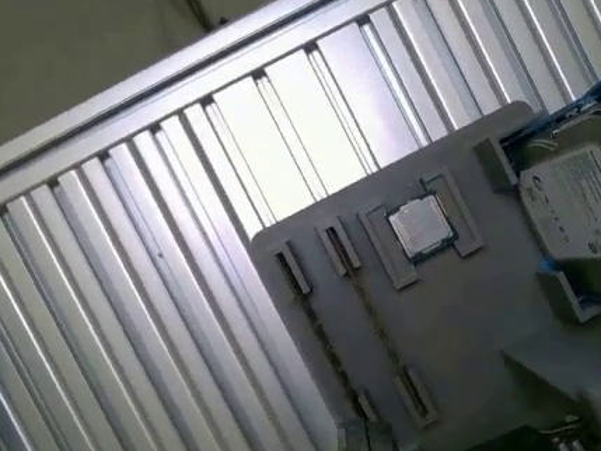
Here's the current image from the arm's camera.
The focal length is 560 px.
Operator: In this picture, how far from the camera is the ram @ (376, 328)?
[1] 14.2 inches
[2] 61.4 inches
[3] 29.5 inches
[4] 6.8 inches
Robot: [1] 14.2 inches
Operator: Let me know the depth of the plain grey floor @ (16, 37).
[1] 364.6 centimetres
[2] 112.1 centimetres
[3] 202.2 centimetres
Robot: [2] 112.1 centimetres
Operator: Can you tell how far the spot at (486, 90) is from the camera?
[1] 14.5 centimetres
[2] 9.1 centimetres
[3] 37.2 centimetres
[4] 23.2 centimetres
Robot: [3] 37.2 centimetres
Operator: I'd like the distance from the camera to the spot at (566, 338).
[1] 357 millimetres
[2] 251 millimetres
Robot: [1] 357 millimetres
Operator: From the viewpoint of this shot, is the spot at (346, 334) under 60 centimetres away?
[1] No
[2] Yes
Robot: [2] Yes
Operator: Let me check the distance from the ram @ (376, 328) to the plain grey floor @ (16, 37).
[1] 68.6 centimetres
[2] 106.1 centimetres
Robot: [2] 106.1 centimetres
